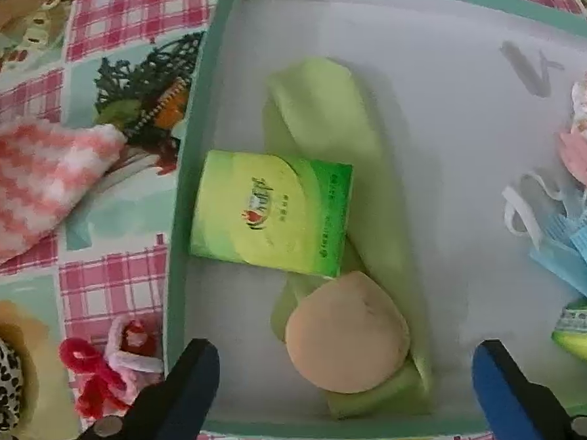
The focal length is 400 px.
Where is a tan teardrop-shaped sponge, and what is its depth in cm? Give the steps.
Position in the image: (346, 332)
Edge pixels: (297, 369), (395, 306)
Size in the image = sqrt((395 - 297)^2 + (369 - 306)^2) = 117 px
Physical size: about 4.9 cm
Distance from the camera = focal length * physical size / size in the image = 400 * 4.9 / 117 = 16.8 cm
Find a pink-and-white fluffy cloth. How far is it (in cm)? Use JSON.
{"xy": [0, 187], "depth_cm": 15.4}
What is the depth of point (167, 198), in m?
0.183
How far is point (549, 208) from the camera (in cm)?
19.9
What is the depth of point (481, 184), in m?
0.197
